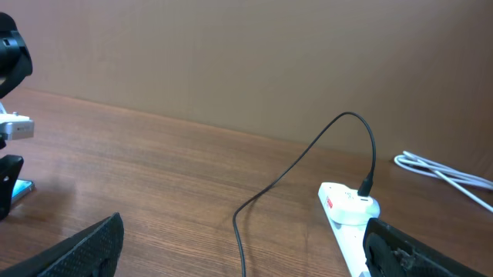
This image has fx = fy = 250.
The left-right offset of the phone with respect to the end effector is 30.6 centimeters left.
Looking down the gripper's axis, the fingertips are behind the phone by 21.1 centimeters.
